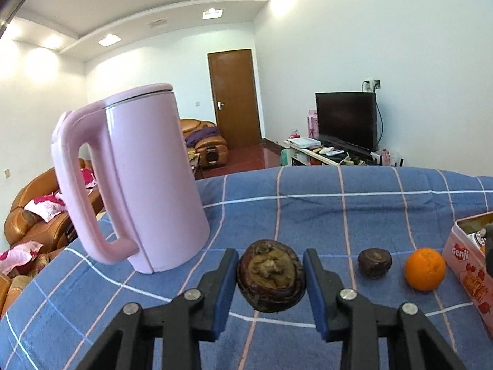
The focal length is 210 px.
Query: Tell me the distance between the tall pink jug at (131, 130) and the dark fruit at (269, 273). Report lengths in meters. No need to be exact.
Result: 0.18 m
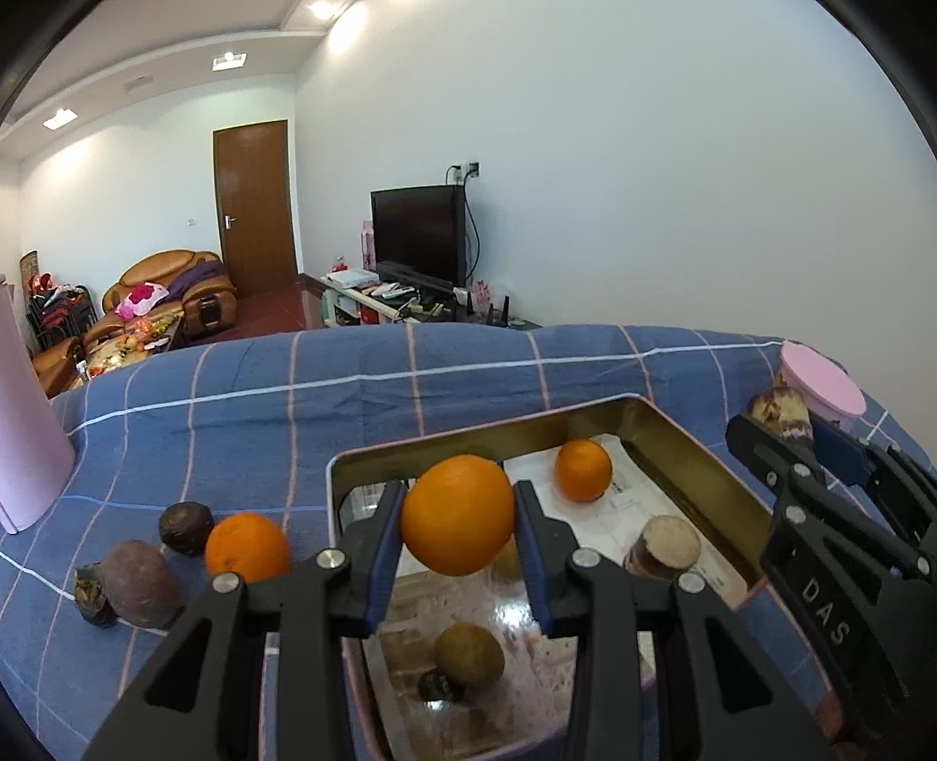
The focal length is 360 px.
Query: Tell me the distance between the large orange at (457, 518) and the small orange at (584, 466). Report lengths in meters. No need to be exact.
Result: 0.12 m
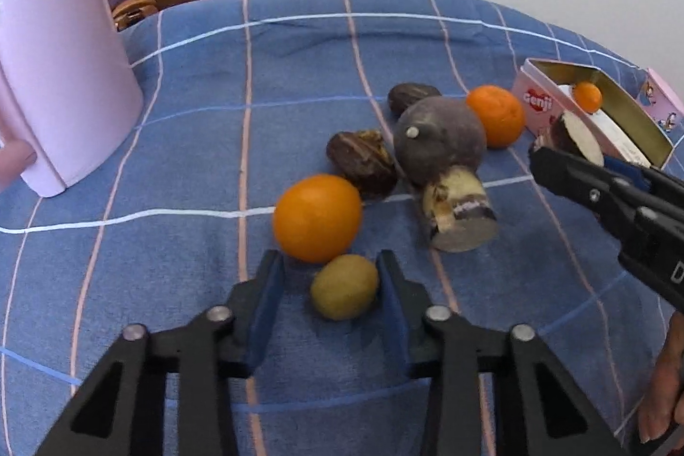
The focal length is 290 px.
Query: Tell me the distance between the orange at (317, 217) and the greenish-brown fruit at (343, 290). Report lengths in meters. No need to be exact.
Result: 0.03 m
